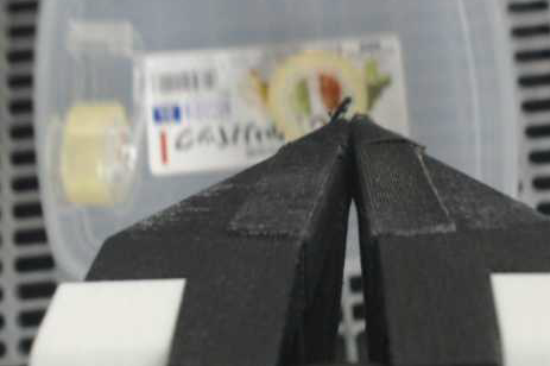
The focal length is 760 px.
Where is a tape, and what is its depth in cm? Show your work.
Pixel: (93, 151)
Edges: (96, 101), (96, 204)
Apparent span = 204 - 101 = 103 px
Physical span ≈ 4.2 cm
Depth = focal length · physical span / apparent span = 760 · 4.2 / 103 = 31.0 cm
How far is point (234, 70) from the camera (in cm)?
33.9
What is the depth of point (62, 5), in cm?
34.0
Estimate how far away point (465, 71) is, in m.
0.340
